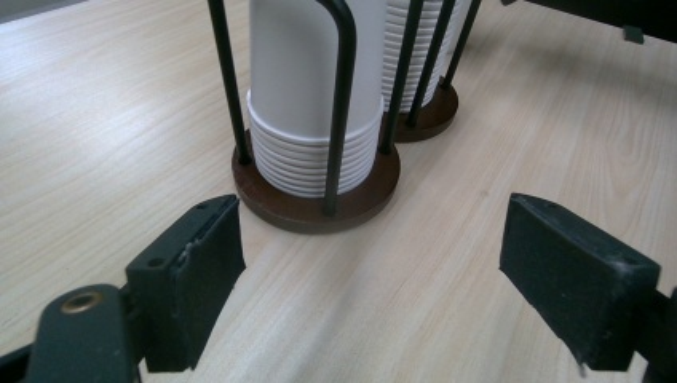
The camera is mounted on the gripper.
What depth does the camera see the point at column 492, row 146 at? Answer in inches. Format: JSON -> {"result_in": 10.4}
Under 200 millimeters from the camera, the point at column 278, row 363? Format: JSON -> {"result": true}
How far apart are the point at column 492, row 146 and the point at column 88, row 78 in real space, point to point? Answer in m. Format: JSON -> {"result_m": 0.325}
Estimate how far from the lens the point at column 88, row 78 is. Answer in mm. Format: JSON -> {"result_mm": 279}
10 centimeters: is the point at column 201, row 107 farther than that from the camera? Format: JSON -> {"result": true}
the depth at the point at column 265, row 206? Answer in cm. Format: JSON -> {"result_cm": 19.3}
